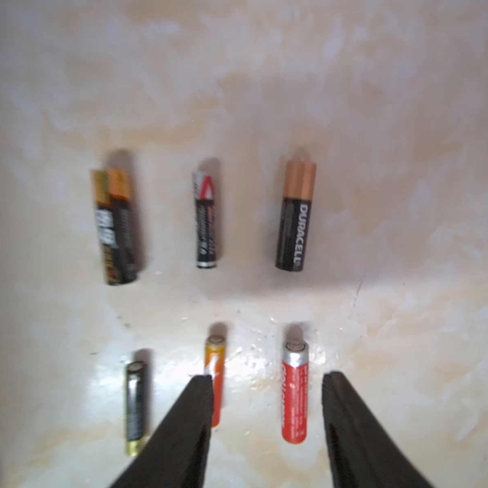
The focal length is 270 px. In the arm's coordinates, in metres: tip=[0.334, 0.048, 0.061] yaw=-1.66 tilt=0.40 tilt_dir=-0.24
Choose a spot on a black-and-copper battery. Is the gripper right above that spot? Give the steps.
Black-and-copper battery: pixel (301, 170)
Going straight down, the gripper lands at: (260, 333)
Offset right in the picture ≈ 0.017 m
Offset up in the picture ≈ 0.078 m
Picture right, in the arm's axes = (cos(yaw), sin(yaw)) = (cos(-1.66), sin(-1.66)) = (-0.089, -0.996)
Picture up, in the arm's axes = (-sin(yaw), cos(yaw)) = (0.996, -0.089)
Move = offset right · picture right + offset up · picture up = 0.017 · (-0.089, -0.996) + 0.078 · (0.996, -0.089) = (0.076, -0.024) m
Target = tip + move = (0.334, 0.048) + (0.076, -0.024) = (0.410, 0.024) m
Length of the move = √(0.076² + (-0.024)²) = 0.080 m
Lined up (within 0.02 m)? 0.080 ≥ 0.02, so no
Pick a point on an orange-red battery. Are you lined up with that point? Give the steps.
Orange-red battery: pixel (217, 343)
Going straight down, the gripper lands at: (260, 333)
Offset right in the picture ≈ -0.023 m
Offset up in the picture ≈ -0.002 m
Picture right, in the arm's axes = (cos(yaw), sin(yaw)) = (cos(-1.66), sin(-1.66)) = (-0.089, -0.996)
Picture up, in the arm's axes = (-sin(yaw), cos(yaw)) = (0.996, -0.089)
Move = offset right · picture right + offset up · picture up = -0.023 · (-0.089, -0.996) + (-0.002) · (0.996, -0.089) = (0.000, 0.023) m
Target = tip + move = (0.334, 0.048) + (0.000, 0.023) = (0.334, 0.071) m
Length of the move = √(0.000² + 0.023²) = 0.023 m
Lined up (within 0.02 m)? 0.023 ≥ 0.02, so no
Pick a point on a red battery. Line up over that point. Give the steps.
Red battery: pixel (295, 348)
Going straight down, the gripper lands at: (260, 333)
Offset right in the picture ≈ 0.019 m
Offset up in the picture ≈ -0.006 m
Picture right, in the arm's axes = (cos(yaw), sin(yaw)) = (cos(-1.66), sin(-1.66)) = (-0.089, -0.996)
Picture up, in the arm's axes = (-sin(yaw), cos(yaw)) = (0.996, -0.089)
Move = offset right · picture right + offset up · picture up = 0.019 · (-0.089, -0.996) + (-0.006) · (0.996, -0.089) = (-0.008, -0.018) m
Target = tip + move = (0.334, 0.048) + (-0.008, -0.018) = (0.326, 0.030) m
Length of the move = √((-0.008)² + (-0.018)²) = 0.01970 m
Lined up before the move (within 0.02 m)? 0.01970 < 0.02, so yes
